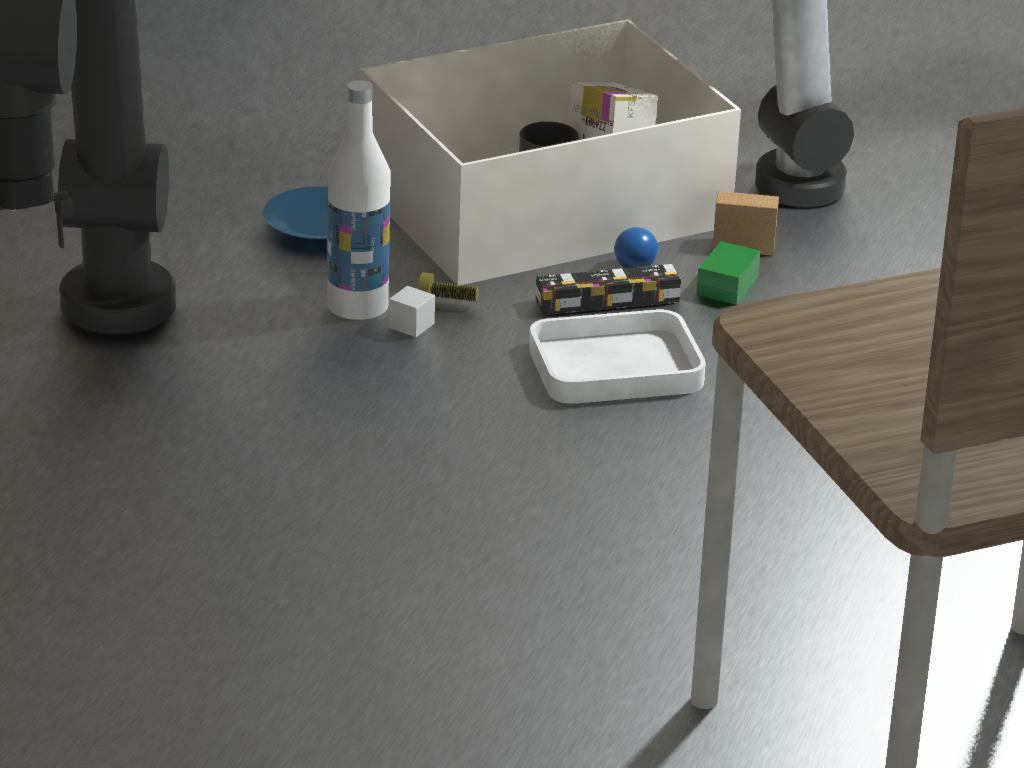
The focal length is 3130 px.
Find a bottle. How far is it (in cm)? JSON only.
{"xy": [358, 216], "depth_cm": 379.4}
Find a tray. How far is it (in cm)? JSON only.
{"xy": [616, 356], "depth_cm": 380.8}
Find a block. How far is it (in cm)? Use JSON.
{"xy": [728, 273], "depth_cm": 392.0}
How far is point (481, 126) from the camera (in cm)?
421.7
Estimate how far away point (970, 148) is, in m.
2.473
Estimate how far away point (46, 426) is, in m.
3.633
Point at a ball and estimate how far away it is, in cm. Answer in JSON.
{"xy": [636, 248], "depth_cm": 396.0}
